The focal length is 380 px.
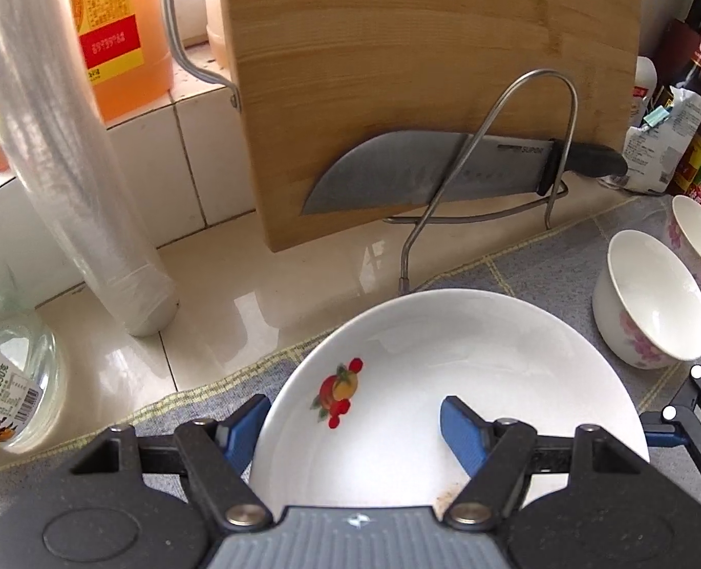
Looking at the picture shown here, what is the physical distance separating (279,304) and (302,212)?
0.244ft

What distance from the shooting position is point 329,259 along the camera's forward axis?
0.259 meters

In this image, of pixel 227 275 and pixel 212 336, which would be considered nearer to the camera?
pixel 212 336

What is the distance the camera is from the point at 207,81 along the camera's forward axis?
0.135 m

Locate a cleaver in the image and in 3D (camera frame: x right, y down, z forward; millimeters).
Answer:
[440,173], at (50, -63, 204)

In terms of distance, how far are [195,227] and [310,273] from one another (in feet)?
0.316

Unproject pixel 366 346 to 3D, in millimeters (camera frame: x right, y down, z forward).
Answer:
(7, 25, 152)

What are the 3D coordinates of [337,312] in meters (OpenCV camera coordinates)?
(-0.008, 0.018, 0.236)

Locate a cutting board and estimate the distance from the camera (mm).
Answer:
[414, 71], 165 mm

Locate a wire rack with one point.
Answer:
(573, 110)

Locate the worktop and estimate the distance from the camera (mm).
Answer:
(260,296), 240 mm

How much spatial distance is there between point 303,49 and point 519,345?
16.2cm

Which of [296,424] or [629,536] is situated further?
[296,424]

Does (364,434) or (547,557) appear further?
(364,434)

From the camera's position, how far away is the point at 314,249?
26.4 cm

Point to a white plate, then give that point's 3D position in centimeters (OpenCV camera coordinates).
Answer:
(465, 378), at (5.1, 4.1, 16.0)

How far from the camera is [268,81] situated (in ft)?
0.462

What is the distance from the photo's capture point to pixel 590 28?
0.632 feet

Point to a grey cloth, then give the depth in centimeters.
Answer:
(542, 270), 26.7 centimeters

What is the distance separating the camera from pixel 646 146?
0.305 m

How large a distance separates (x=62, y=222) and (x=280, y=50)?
0.122m

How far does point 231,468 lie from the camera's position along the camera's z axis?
0.245ft

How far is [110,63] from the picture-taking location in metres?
0.149
